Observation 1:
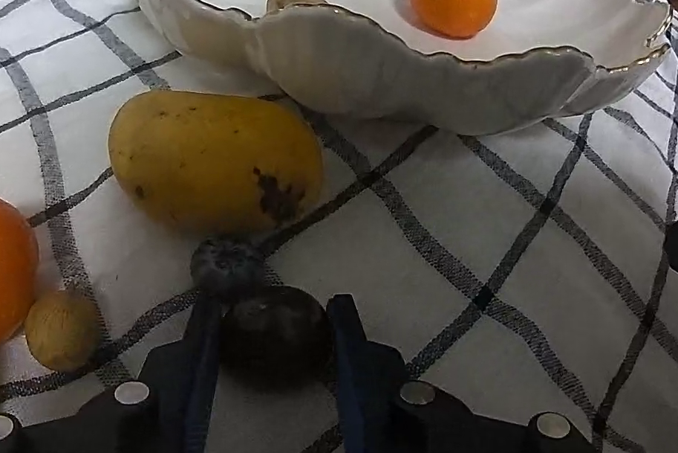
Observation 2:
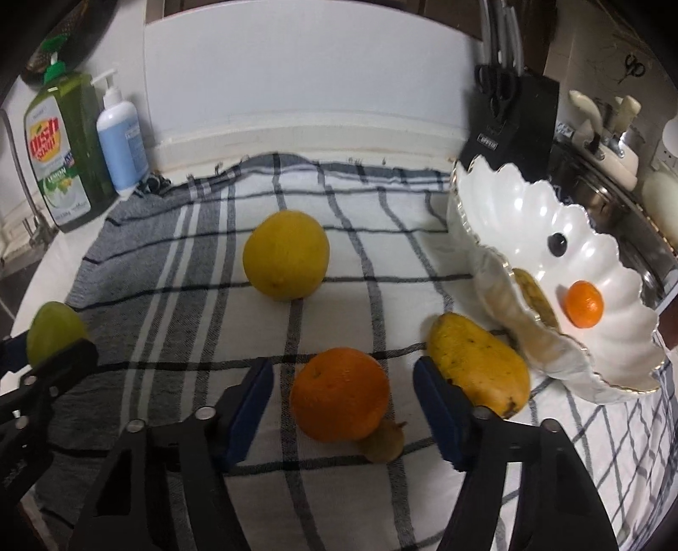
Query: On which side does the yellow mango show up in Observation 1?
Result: Left
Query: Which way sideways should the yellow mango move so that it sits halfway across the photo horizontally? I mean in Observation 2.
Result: Left
